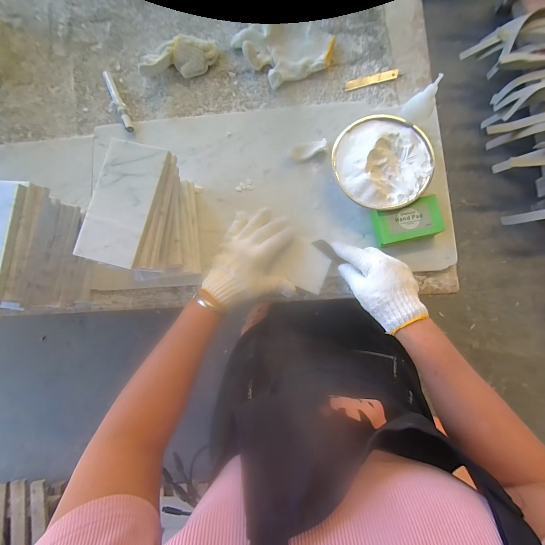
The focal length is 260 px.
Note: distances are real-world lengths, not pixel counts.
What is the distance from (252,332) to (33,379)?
1242mm

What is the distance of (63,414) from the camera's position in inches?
44.66

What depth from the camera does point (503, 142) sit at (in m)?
1.13

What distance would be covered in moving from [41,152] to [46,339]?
105.3cm

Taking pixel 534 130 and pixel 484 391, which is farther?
pixel 534 130

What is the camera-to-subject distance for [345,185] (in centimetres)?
39.0

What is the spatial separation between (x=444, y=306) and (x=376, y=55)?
119.1 cm

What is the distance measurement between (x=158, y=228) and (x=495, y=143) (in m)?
1.52

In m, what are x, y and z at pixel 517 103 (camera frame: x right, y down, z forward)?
(1.003, -0.690, 1.049)

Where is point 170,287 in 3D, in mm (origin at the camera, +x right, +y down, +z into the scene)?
(-174, 25, 437)

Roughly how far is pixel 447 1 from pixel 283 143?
164.7cm

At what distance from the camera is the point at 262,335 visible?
52.2 cm

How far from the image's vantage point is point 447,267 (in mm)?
422

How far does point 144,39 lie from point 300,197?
0.44 meters

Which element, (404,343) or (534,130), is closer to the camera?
(404,343)

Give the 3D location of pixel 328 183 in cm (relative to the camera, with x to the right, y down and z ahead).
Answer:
(9.4, -14.8, 42.8)

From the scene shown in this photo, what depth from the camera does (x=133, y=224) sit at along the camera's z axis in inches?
12.17

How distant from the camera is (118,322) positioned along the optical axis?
1172 millimetres

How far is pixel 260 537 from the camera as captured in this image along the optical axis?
0.16 meters

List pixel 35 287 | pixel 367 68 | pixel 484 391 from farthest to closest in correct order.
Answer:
pixel 367 68 > pixel 35 287 > pixel 484 391

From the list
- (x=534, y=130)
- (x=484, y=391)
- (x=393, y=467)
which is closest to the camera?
(x=393, y=467)

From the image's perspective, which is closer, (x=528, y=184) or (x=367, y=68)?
(x=367, y=68)

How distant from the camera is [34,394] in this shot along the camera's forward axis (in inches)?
44.91
